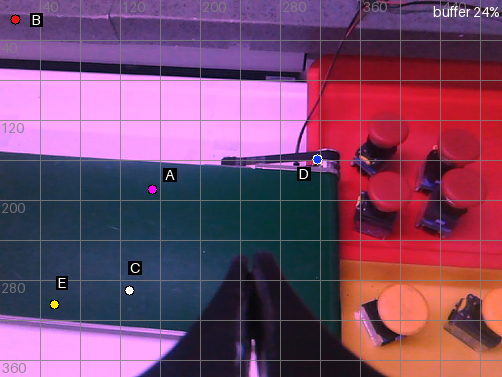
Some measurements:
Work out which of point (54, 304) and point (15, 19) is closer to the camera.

Point (54, 304)

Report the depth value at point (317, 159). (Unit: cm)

36.6 cm

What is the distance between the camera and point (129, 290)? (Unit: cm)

31.4 cm

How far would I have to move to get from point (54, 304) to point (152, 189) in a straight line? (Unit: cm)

12.1 cm

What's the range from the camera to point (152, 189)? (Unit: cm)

35.8 cm

